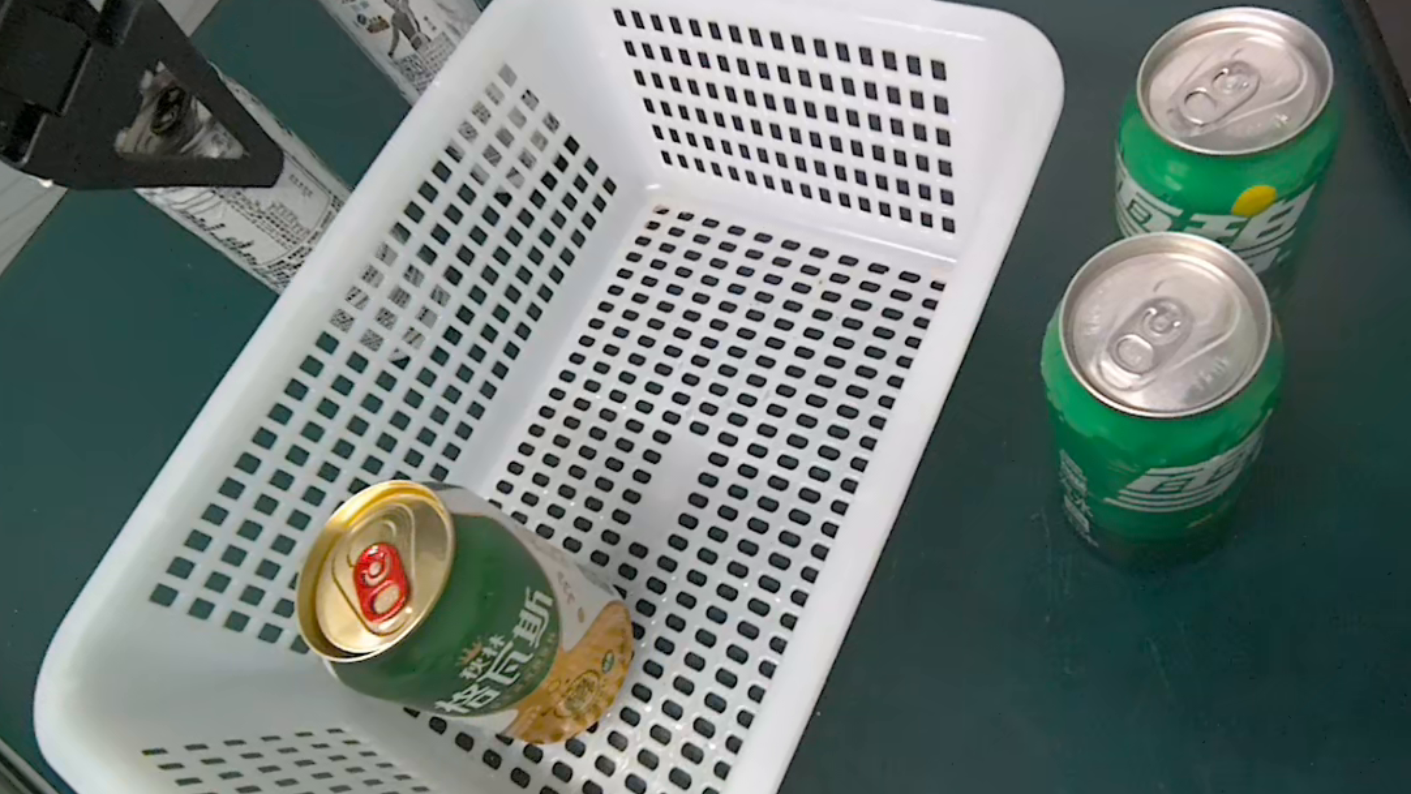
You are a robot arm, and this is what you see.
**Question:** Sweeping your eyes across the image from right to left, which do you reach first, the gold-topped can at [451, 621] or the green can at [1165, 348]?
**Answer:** the green can

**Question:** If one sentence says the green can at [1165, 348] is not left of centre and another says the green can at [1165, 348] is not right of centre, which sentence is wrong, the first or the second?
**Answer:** the second

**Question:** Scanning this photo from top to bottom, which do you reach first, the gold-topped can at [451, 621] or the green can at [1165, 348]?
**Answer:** the green can

